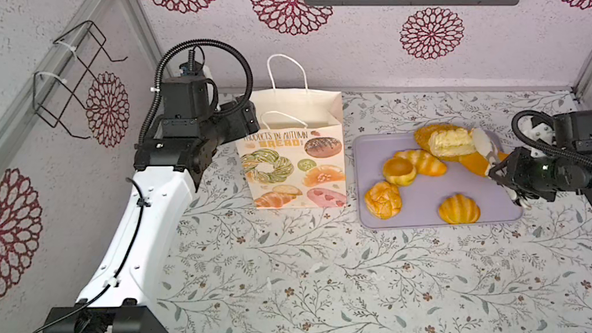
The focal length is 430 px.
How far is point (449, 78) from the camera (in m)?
1.26
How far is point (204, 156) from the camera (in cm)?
59.2
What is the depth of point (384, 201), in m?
0.96
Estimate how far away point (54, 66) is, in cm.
76.2
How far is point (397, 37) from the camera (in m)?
1.16
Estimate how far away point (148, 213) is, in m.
0.49
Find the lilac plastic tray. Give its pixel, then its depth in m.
(420, 206), 0.995 m
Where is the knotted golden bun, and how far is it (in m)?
(383, 200), 0.966 m
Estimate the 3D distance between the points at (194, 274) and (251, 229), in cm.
14.6
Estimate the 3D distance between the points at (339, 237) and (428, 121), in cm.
41.2
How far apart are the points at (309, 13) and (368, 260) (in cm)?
61.8
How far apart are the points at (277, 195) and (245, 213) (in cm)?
9.9
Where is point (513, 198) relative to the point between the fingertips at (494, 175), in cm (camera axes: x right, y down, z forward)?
0.7, 3.2, -8.0
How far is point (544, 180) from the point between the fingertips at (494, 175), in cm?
13.9
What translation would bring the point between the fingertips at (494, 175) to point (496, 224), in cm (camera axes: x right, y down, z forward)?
5.0, 12.6, 14.9
